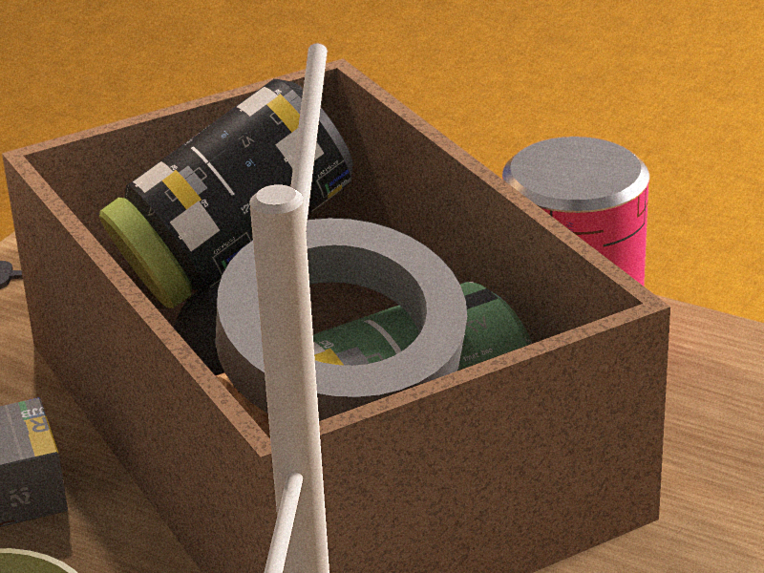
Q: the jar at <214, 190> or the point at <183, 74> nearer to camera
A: the jar at <214, 190>
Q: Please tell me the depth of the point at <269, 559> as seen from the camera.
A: around 53.5 centimetres
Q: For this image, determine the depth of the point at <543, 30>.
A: around 290.8 centimetres
